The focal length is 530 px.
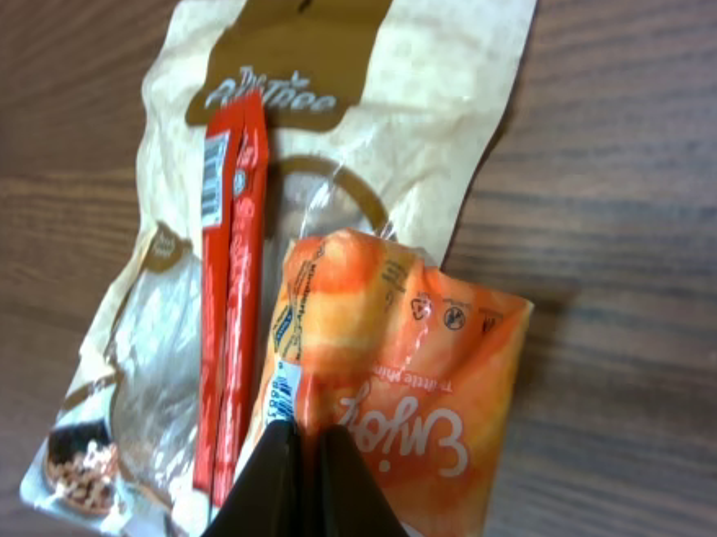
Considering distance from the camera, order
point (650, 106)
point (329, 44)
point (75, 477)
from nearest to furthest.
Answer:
point (650, 106) < point (329, 44) < point (75, 477)

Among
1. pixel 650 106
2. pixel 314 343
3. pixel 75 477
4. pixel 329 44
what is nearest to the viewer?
pixel 314 343

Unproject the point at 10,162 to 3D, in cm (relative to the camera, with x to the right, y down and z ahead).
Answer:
(-20.0, -6.1, 28.6)

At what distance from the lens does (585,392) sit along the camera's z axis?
153 mm

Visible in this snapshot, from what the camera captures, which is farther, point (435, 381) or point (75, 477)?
point (75, 477)

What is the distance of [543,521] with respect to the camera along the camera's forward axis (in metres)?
0.16

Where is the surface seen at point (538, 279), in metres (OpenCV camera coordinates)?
(0.052, 0.003, 0.160)

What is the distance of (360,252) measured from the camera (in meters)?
0.10

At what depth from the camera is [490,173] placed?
6.55 inches

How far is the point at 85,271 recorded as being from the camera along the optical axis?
25.3 centimetres

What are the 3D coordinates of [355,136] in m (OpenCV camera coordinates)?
(-0.001, -0.040, 0.160)

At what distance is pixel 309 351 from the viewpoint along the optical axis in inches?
3.77

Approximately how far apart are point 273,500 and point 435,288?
0.05 m

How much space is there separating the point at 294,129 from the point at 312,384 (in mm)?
97

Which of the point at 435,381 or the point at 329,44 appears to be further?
the point at 329,44

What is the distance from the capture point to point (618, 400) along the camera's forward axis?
0.15 m

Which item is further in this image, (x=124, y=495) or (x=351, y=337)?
(x=124, y=495)

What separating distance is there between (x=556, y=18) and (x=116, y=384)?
200 mm

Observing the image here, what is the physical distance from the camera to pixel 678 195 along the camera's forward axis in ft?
0.47

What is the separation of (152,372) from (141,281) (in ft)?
0.12

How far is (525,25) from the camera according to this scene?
6.24 inches

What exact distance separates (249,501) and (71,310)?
23.3cm

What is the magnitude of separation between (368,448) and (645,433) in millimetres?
89
